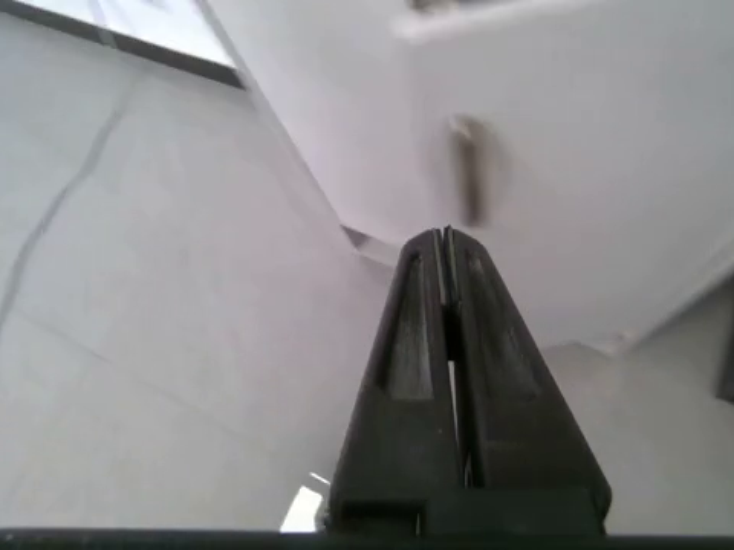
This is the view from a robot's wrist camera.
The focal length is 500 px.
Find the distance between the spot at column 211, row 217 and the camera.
1282 mm
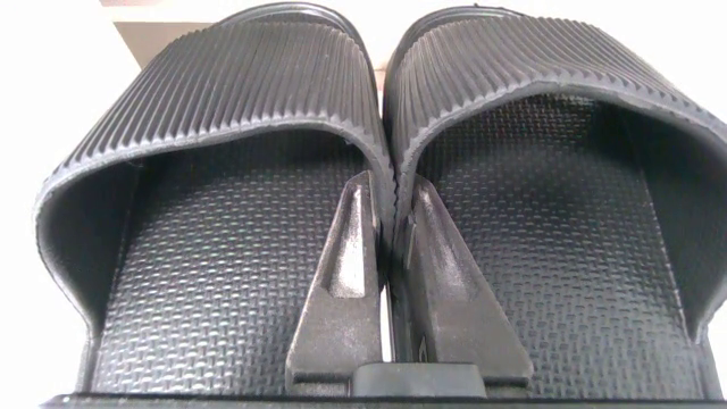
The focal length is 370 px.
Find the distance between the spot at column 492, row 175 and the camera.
160 mm
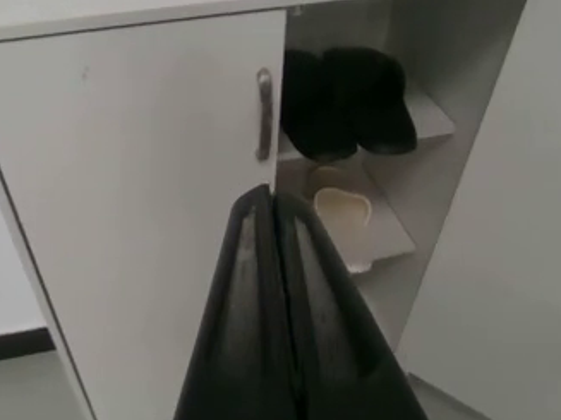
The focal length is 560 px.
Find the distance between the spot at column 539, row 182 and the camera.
612 mm
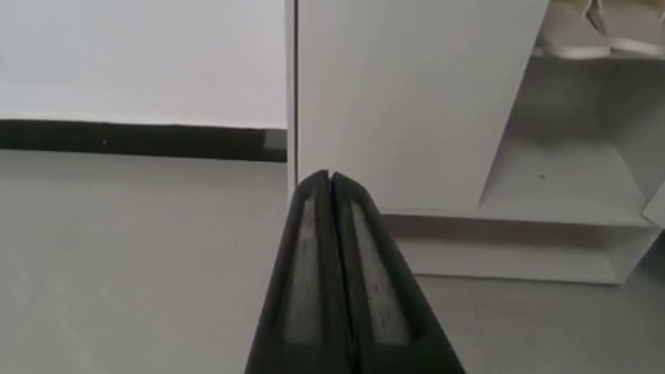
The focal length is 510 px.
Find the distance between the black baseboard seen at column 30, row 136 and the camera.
954 mm
